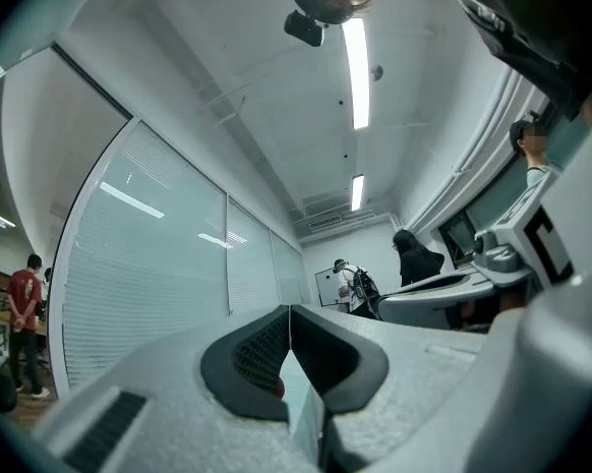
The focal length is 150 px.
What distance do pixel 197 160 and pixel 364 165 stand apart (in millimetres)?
2669

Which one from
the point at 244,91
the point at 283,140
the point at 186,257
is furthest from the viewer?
the point at 283,140

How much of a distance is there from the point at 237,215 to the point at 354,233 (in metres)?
3.157

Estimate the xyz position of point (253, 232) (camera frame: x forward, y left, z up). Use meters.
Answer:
(1.883, 0.529, 0.050)

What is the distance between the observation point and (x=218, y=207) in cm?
130.8

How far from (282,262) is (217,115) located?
2.336m

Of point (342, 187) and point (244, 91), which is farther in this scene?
point (342, 187)

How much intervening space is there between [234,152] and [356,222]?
3.112 meters

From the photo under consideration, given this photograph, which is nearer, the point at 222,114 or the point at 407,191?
the point at 222,114

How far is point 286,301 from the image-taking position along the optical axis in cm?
224.8

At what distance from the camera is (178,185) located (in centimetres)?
89.8

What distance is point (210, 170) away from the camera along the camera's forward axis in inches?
49.73

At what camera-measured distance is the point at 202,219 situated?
1094 mm

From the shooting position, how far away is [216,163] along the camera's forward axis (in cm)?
137.3

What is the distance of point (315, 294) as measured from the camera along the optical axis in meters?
3.789

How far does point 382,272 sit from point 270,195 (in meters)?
3.203

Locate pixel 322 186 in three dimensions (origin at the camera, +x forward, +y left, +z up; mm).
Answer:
(3086, -565, 1036)

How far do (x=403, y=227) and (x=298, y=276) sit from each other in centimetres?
289.1

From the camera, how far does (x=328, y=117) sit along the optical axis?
175.3 centimetres

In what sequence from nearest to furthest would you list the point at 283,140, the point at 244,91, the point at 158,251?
the point at 158,251 < the point at 244,91 < the point at 283,140

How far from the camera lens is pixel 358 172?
2.720 meters

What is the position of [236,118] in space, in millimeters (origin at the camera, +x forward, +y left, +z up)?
(1565, 740, 1490)
